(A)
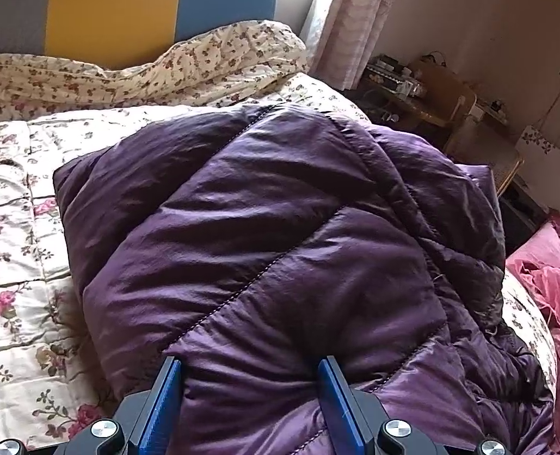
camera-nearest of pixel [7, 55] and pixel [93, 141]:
pixel [93, 141]
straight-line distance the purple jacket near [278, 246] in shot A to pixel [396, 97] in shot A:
1674 millimeters
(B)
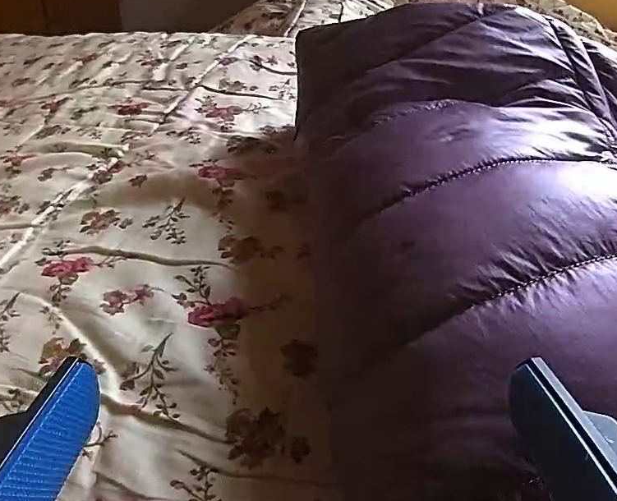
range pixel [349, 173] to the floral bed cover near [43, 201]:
238 millimeters
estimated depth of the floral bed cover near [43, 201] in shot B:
334 millimeters
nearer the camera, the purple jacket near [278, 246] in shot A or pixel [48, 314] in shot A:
the purple jacket near [278, 246] in shot A
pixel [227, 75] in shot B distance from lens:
471 millimeters
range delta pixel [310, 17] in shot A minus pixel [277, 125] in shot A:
1135 millimeters
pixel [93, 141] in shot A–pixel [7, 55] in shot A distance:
518 millimeters
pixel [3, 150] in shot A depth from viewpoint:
393 millimeters
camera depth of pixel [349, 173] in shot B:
226 millimeters
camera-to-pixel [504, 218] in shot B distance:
167 millimeters
